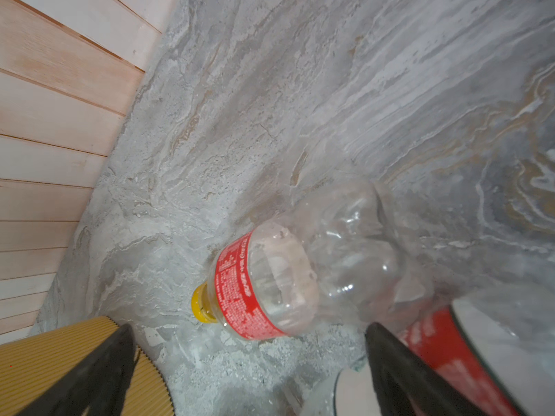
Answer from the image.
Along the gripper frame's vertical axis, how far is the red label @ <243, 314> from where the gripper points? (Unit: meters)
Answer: 0.022 meters down
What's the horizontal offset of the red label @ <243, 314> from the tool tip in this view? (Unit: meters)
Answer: 0.006 meters to the left
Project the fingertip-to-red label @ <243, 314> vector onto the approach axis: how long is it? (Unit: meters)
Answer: Approximately 0.029 meters
